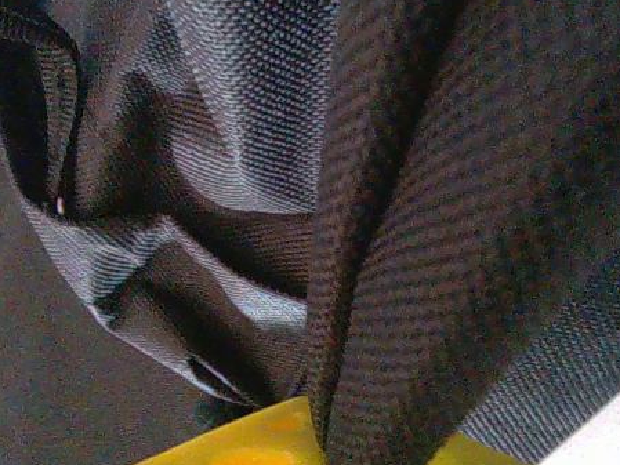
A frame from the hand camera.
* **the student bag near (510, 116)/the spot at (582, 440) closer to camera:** The student bag near (510, 116)
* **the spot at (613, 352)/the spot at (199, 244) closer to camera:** The spot at (613, 352)
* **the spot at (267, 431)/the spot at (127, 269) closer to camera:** The spot at (267, 431)
